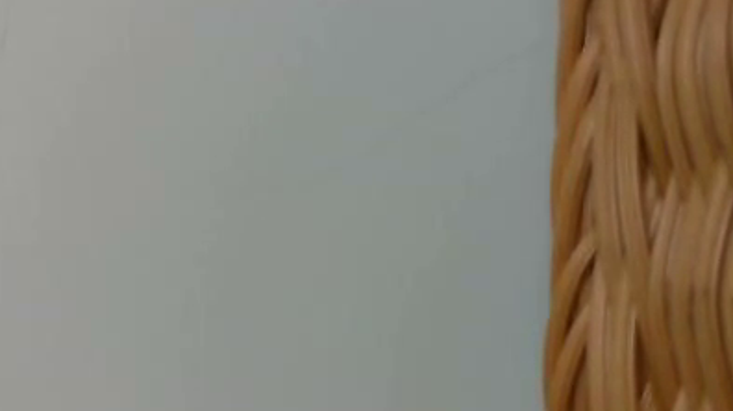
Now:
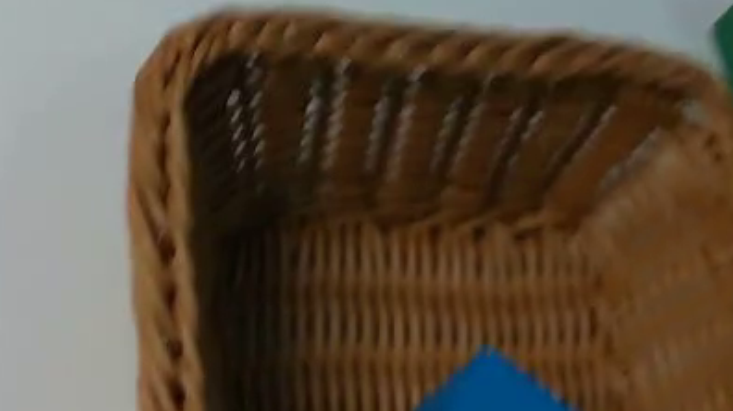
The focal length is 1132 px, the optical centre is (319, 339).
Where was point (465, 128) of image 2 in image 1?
out of view
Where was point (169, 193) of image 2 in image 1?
out of view
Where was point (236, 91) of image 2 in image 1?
out of view
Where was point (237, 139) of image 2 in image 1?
out of view
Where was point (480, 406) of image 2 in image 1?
out of view
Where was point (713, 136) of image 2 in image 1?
out of view
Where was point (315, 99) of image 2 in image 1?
out of view
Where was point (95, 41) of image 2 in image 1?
out of view
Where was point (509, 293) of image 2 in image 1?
out of view
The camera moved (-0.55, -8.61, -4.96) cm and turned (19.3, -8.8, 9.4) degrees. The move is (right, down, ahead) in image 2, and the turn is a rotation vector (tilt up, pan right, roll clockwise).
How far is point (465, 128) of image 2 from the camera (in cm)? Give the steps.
Match in image 1: out of view, so can't triangulate
Depth ≈ 36.3 cm
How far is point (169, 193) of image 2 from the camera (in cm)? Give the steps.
Match in image 1: out of view, so can't triangulate
Depth ≈ 30.0 cm
